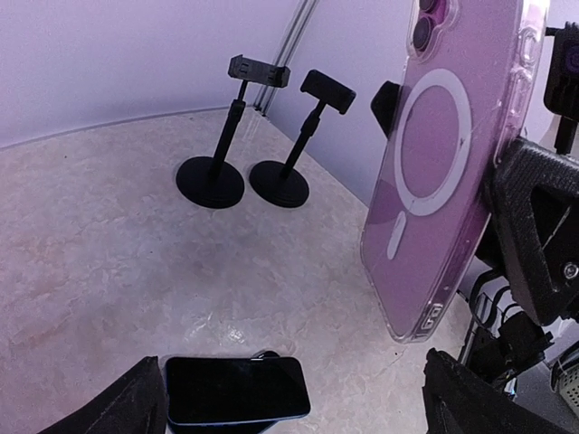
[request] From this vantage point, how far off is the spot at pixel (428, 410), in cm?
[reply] About 8.6 cm.
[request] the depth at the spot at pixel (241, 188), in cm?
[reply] Somewhere near 51.0 cm.
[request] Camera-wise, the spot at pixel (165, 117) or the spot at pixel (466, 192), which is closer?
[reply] Looks like the spot at pixel (466, 192).
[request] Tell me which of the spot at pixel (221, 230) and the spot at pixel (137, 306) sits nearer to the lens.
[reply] The spot at pixel (137, 306) is in front.
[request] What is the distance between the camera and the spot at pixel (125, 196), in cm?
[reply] That's 41.2 cm.
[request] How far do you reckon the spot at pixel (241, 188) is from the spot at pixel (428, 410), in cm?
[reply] My estimate is 45.5 cm.
